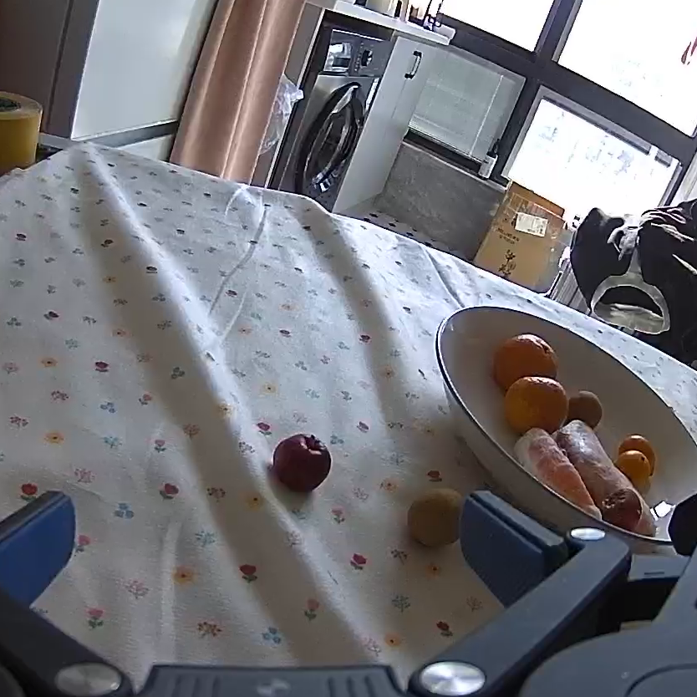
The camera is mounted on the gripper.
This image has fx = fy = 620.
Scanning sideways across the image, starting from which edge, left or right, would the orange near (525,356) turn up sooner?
right
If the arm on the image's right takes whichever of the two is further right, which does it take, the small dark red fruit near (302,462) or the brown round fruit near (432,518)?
the brown round fruit
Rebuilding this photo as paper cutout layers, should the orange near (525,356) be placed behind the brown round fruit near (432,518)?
yes
